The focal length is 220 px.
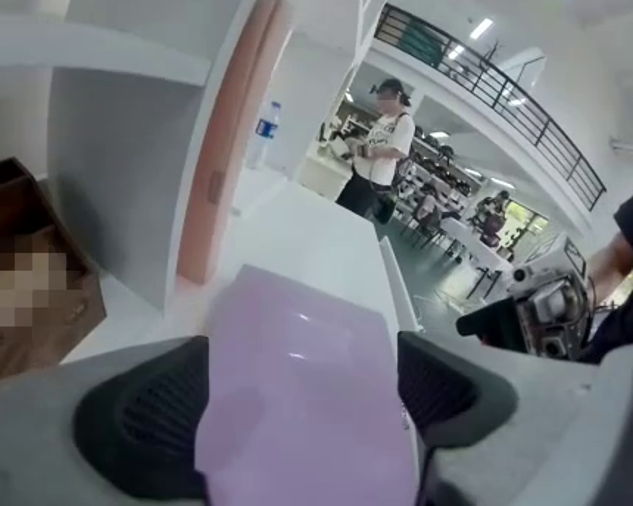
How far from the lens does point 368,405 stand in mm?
234

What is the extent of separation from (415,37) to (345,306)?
5125 mm

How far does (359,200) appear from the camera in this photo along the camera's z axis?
1.55 m

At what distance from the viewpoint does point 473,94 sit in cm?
309.9

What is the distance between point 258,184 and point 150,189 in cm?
49.8

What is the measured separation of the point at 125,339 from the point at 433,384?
0.26 meters

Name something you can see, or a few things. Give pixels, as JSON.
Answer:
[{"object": "folder", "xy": [298, 447]}]

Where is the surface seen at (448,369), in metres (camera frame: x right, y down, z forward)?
(0.038, 0.035, 0.057)

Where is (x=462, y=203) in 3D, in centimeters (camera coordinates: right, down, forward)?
(293.9, -93.3, 394.2)

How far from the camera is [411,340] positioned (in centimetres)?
7.9

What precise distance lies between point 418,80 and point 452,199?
2.36 meters

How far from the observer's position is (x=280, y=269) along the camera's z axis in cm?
38.9

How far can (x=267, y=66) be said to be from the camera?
0.13 meters

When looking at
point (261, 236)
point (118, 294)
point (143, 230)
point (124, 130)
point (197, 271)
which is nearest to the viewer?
point (124, 130)

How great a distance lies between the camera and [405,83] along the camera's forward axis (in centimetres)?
326.0

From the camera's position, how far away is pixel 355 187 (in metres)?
1.52

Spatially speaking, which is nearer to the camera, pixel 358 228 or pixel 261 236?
pixel 261 236

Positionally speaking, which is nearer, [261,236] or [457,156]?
[261,236]
